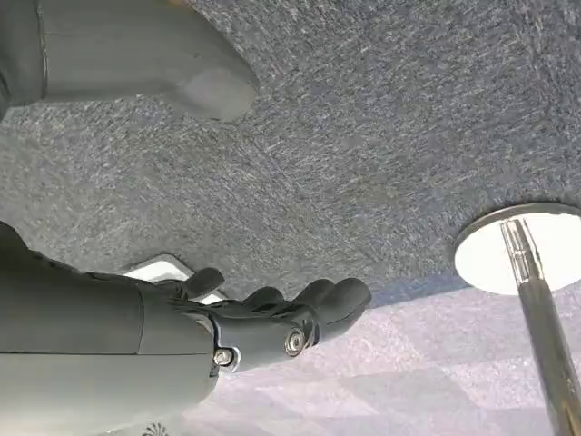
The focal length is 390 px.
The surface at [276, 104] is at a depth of 0.73 metres.
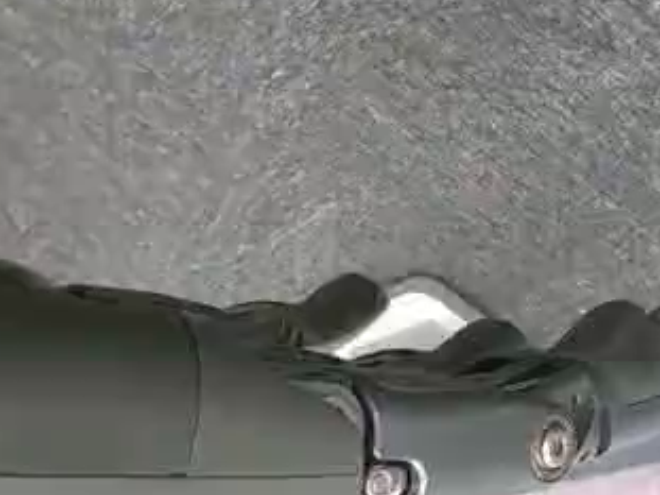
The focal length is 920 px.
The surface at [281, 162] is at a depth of 1.07 metres.
